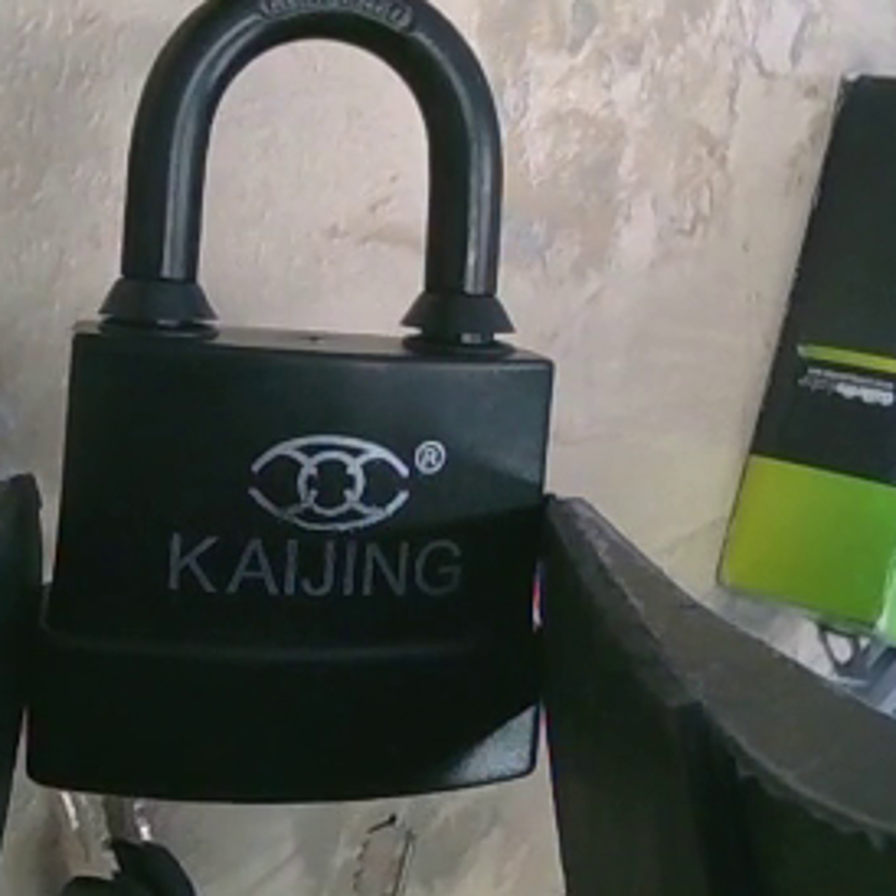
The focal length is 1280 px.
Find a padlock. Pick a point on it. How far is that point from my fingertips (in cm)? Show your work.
Where the fingertips would meet: at (287, 528), depth ≈ 14.8 cm
Padlock: at (295, 551), depth ≈ 13.0 cm
Forward = object depth − fingertip depth = 13.0 − 14.8 = -1.8 cm
Right of the fingertips ≈ 0.2 cm
Down from the fingertips ≈ -0.1 cm
Straight-line distance = √(forward² + right² + down²) = √((-1.8)² + 0.2² + (-0.1)²) = 1.8 cm
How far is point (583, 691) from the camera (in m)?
0.111
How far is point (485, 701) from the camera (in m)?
0.138
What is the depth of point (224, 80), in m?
0.141
